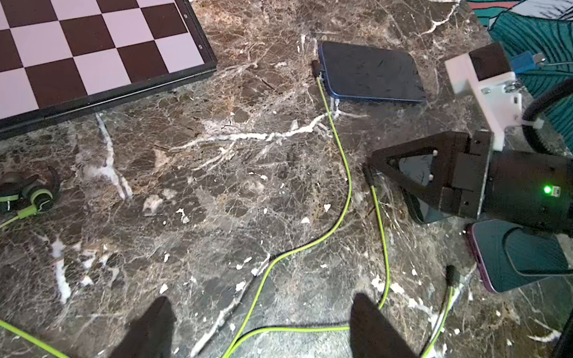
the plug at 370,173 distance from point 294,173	9.4 cm
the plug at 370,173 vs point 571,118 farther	Point 571,118
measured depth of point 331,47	36.0 cm
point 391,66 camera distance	39.7 cm
